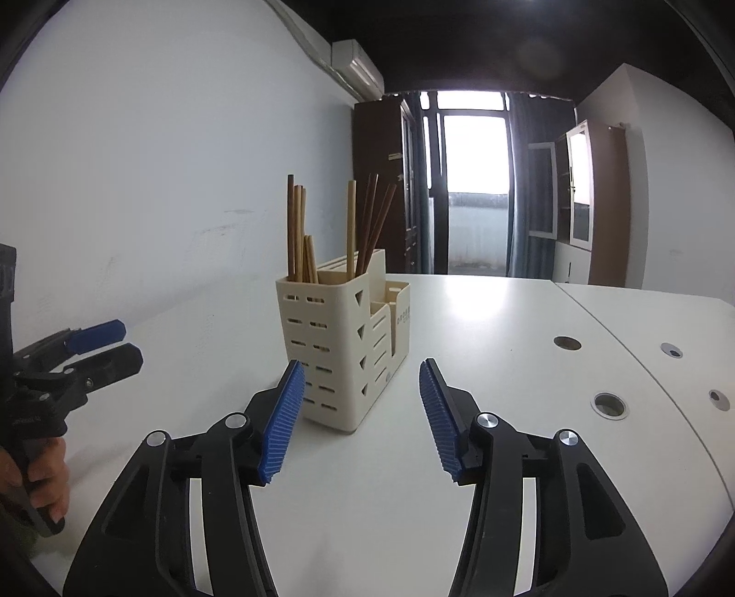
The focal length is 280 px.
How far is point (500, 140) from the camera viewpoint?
2.541 m

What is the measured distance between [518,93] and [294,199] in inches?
132.95

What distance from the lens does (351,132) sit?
2057 mm

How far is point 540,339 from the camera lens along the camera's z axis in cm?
43.9

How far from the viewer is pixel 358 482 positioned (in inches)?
8.43

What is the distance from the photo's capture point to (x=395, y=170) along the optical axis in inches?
80.37

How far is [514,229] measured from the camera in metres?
2.697

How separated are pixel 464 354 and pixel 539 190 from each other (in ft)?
9.326

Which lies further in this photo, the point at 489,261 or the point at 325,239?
the point at 489,261

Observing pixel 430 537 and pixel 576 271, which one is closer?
pixel 430 537

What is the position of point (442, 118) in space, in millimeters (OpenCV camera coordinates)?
(857, -2108, 2683)

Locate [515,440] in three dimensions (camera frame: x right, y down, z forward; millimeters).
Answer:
(42, 39, 65)

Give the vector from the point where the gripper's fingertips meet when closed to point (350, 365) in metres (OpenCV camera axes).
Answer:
(-0.016, 0.018, 0.107)

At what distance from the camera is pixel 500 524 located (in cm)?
4.1

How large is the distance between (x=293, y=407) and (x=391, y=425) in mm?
215

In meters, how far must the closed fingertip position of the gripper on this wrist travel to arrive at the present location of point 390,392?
0.225

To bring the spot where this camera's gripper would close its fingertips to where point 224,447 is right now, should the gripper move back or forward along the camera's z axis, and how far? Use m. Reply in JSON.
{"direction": "back", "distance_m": 0.066}

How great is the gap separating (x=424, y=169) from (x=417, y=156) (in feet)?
0.543

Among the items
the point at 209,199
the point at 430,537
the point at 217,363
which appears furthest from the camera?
the point at 209,199

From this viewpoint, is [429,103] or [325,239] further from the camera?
[429,103]

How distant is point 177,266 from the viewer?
30.69 inches

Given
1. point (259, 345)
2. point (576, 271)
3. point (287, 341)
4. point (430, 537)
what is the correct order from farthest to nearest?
point (576, 271) → point (259, 345) → point (287, 341) → point (430, 537)

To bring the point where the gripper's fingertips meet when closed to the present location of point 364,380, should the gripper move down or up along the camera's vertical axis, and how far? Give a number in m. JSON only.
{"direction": "down", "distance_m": 0.040}

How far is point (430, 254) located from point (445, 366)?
291.0 centimetres

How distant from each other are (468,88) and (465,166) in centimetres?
93.8

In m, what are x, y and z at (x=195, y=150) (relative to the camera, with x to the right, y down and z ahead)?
(-0.616, -0.539, 0.770)

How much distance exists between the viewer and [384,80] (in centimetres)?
236.6
